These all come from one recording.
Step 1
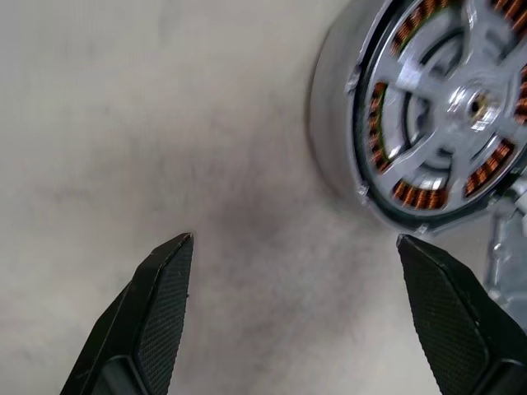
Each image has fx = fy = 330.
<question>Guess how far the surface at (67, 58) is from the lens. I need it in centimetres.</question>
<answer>The depth is 8.3cm.</answer>
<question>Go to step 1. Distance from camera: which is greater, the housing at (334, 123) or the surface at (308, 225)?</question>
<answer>The surface at (308, 225) lies farther out.</answer>
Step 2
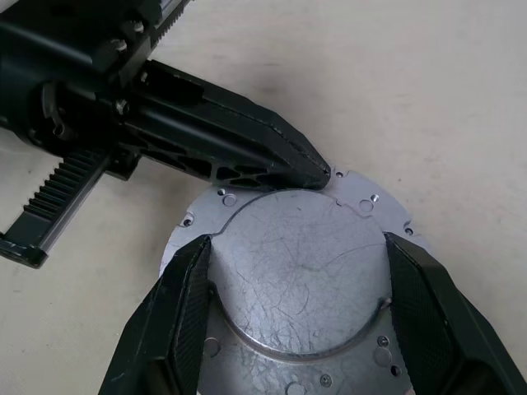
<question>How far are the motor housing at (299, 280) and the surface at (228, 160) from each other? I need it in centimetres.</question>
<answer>About 4.3cm.</answer>
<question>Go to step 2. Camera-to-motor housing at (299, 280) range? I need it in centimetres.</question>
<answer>Its depth is about 9.6cm.</answer>
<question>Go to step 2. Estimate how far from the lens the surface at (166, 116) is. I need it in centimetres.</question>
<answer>Around 10.2cm.</answer>
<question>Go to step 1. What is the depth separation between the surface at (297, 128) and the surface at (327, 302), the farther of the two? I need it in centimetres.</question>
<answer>I'd say 2.6cm.</answer>
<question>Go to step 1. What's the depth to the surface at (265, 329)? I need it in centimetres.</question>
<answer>Its depth is about 13.2cm.</answer>
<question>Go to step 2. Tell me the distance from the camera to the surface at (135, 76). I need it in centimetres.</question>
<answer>The surface at (135, 76) sits about 10.1cm away.</answer>
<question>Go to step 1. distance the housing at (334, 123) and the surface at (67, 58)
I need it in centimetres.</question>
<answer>Around 7.8cm, point to point.</answer>
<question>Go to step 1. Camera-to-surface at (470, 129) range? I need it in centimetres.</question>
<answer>Its depth is about 11.2cm.</answer>
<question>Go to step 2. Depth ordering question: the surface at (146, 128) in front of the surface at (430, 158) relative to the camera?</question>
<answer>Yes</answer>
